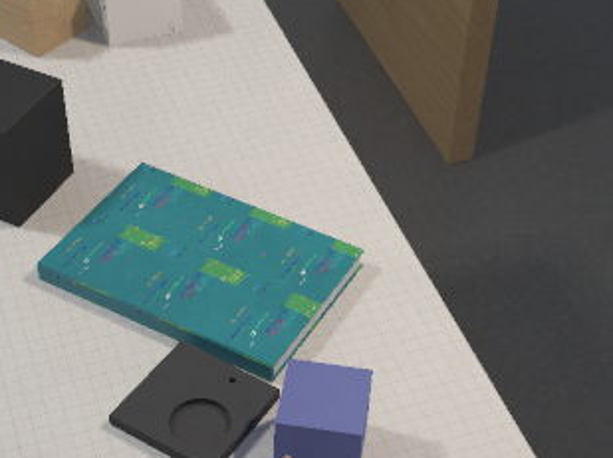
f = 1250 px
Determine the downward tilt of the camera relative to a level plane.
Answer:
42°
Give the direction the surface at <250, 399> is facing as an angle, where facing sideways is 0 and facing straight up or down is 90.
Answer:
89°
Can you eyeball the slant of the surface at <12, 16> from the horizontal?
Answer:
90°
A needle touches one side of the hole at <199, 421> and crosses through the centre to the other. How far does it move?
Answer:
0.04 m
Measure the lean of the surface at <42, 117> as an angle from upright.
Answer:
0°
